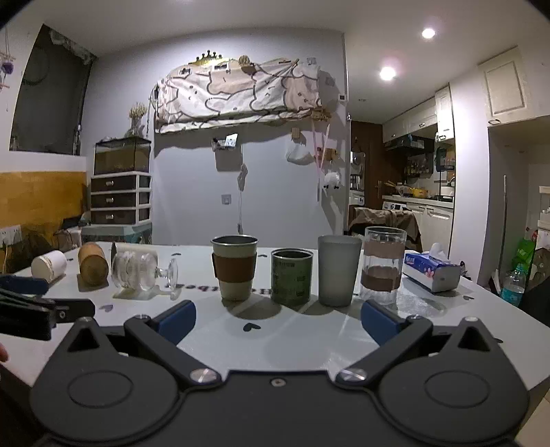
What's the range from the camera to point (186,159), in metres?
1.344 metres
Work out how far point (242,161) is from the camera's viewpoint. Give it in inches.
53.2 inches
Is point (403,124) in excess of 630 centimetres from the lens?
no
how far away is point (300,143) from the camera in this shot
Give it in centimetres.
132.6 centimetres
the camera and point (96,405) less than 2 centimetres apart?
no
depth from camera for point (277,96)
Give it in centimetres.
124.7 centimetres
